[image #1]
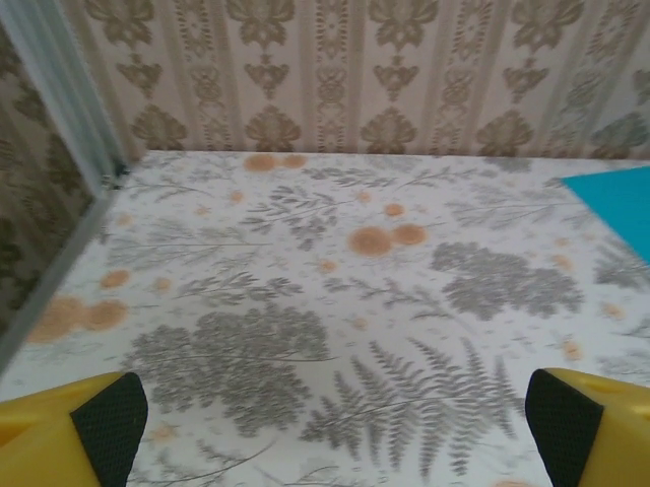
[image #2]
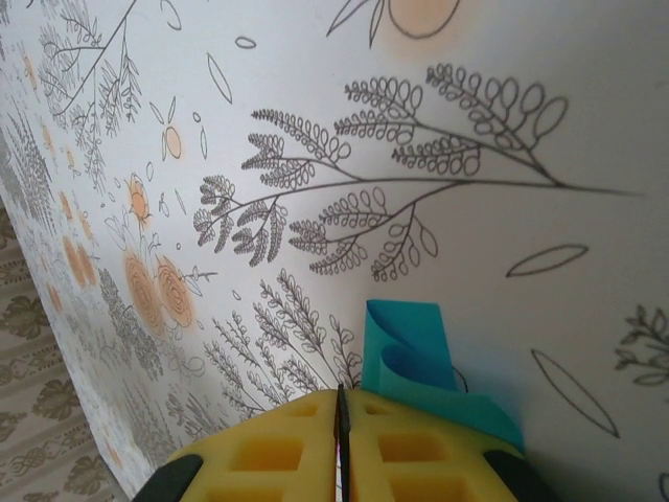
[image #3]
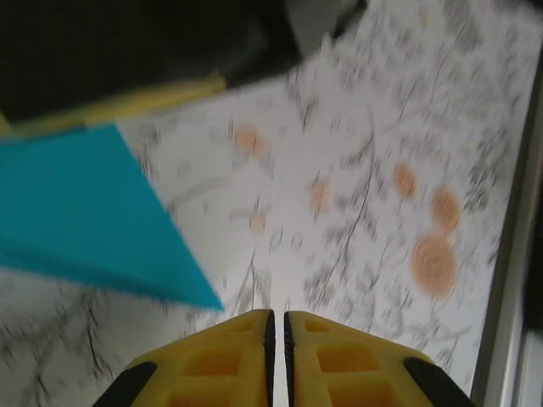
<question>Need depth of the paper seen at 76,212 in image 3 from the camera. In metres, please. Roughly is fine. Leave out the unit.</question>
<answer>0.13</answer>
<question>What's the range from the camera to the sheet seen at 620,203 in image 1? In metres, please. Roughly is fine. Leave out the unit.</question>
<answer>0.43</answer>
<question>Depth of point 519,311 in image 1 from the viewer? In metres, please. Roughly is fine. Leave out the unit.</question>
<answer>0.33</answer>
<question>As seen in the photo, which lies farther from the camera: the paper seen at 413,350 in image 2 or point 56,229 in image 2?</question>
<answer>point 56,229 in image 2</answer>
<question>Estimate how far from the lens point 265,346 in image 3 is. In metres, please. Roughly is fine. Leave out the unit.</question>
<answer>0.07</answer>
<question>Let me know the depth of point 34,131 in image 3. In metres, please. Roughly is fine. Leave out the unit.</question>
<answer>0.07</answer>
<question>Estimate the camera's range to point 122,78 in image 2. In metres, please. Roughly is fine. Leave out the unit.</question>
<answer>0.13</answer>
